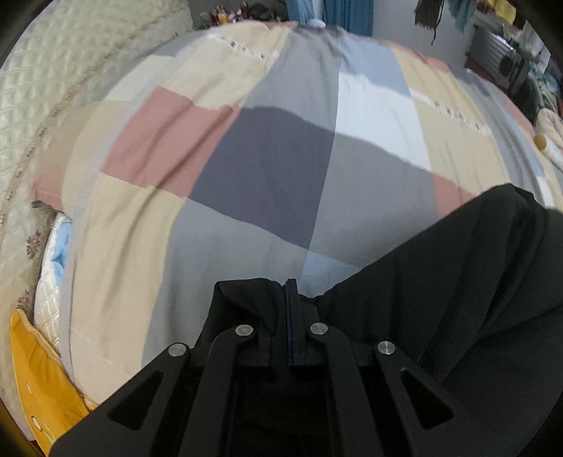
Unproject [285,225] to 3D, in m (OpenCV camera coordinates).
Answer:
(0.006, -0.006, 0.215)

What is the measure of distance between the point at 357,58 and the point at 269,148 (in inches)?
12.95

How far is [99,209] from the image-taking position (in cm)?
20.7

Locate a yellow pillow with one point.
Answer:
(38, 386)

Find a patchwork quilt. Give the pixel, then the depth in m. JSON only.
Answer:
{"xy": [267, 165], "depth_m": 0.242}

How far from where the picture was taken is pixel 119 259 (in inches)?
7.76

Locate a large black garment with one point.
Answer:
(468, 281)

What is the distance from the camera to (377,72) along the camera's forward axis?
0.313 m

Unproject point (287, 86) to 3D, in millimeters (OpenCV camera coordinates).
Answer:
(13, -236, 295)

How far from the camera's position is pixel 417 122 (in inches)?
10.57

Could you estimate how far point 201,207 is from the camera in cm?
22.3

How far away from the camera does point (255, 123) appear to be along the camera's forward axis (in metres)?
0.268

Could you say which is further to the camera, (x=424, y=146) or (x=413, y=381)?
(x=424, y=146)

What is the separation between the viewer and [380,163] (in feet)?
0.801

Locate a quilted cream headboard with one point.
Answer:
(63, 70)

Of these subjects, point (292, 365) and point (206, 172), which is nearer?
point (292, 365)

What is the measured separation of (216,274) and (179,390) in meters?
0.146

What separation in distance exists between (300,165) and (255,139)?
0.227ft

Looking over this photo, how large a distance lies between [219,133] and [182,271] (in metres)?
0.191

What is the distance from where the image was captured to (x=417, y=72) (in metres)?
0.317

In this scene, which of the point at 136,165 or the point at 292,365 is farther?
the point at 136,165
